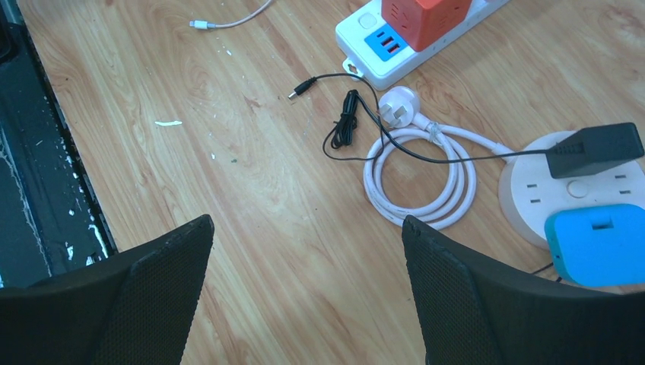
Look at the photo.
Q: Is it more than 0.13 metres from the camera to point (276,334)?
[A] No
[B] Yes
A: [B] Yes
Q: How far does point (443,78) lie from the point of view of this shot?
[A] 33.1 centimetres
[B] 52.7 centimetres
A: [A] 33.1 centimetres
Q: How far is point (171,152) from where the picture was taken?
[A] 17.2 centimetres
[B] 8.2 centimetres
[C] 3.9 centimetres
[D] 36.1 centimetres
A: [D] 36.1 centimetres
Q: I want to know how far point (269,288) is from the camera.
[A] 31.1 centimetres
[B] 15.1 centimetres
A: [A] 31.1 centimetres
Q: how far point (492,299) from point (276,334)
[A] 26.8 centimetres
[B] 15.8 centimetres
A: [A] 26.8 centimetres
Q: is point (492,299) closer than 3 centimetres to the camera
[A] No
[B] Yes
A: [A] No
